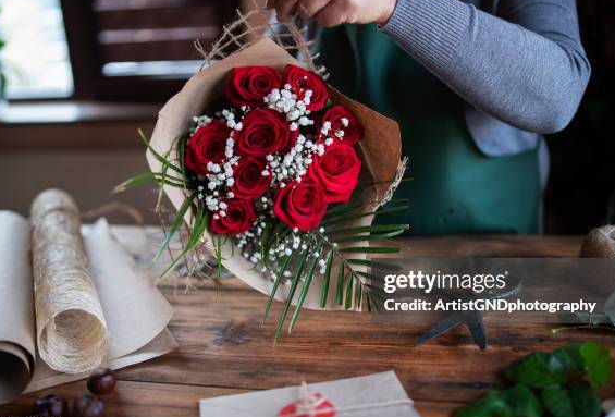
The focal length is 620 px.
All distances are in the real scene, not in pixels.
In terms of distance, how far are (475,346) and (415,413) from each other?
0.59 feet

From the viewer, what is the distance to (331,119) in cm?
87

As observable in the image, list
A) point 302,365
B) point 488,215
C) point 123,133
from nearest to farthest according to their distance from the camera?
point 302,365 → point 488,215 → point 123,133

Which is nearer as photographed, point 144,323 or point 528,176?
point 144,323

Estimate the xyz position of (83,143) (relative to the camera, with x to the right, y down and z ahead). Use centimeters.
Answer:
(-92, -27, 256)

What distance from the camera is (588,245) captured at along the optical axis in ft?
3.08

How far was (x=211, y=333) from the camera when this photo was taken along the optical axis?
93 centimetres

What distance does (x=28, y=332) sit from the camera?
839 mm

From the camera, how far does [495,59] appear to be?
0.96 metres

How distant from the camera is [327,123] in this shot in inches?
33.5

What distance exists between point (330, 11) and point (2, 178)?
2.23 metres

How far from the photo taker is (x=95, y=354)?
830 mm

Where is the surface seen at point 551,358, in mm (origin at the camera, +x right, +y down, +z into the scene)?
(284, 175, 724)

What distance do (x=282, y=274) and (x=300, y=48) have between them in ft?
1.06

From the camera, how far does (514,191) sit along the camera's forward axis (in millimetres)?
1372

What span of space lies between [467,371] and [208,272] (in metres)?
0.53

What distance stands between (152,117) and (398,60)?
4.61 ft

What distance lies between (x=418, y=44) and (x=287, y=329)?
47 cm

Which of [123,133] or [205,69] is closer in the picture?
[205,69]

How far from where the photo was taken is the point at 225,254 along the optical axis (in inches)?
36.0

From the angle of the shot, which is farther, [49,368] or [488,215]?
[488,215]

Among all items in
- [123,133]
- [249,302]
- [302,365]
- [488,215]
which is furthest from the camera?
[123,133]

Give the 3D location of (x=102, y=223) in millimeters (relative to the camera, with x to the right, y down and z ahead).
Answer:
(-425, 32, 1299)
